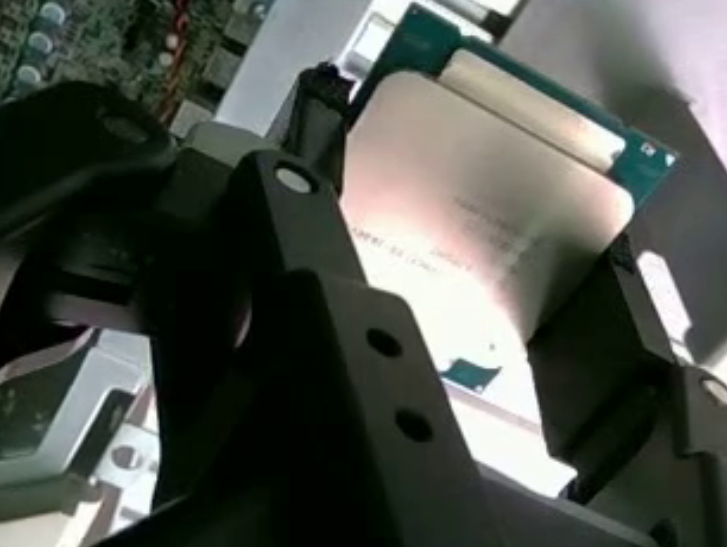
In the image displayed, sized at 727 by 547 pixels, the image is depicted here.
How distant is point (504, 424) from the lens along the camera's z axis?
451 mm

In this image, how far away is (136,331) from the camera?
112 mm

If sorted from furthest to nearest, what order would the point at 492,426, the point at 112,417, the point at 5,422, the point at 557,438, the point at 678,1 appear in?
the point at 492,426
the point at 678,1
the point at 5,422
the point at 112,417
the point at 557,438

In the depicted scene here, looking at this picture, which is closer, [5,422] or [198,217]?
[198,217]

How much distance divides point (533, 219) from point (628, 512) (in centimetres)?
4.9

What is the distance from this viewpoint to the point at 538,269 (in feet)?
0.48

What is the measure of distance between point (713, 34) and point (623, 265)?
22.8 centimetres

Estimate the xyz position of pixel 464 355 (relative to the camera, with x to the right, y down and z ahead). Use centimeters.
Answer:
(1.6, 1.3, 15.2)

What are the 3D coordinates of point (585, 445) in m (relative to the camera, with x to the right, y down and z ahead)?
(0.031, 0.024, 0.133)

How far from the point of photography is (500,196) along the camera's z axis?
142mm

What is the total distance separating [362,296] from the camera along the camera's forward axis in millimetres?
94

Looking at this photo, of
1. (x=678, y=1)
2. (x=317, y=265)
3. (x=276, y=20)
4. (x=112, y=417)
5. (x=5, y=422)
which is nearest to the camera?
(x=317, y=265)

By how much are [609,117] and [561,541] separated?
0.08 metres

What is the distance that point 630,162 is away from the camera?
0.15m

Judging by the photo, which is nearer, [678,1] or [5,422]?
[5,422]

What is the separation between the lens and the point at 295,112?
0.470 ft

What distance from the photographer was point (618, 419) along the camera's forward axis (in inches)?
5.08

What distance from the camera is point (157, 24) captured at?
12.84 inches

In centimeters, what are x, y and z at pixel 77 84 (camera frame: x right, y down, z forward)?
(-3.5, -2.3, 11.4)

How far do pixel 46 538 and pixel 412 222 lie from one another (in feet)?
0.57

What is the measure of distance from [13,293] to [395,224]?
0.06 metres

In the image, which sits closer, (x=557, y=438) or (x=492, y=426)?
(x=557, y=438)

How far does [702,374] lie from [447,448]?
6.0 centimetres
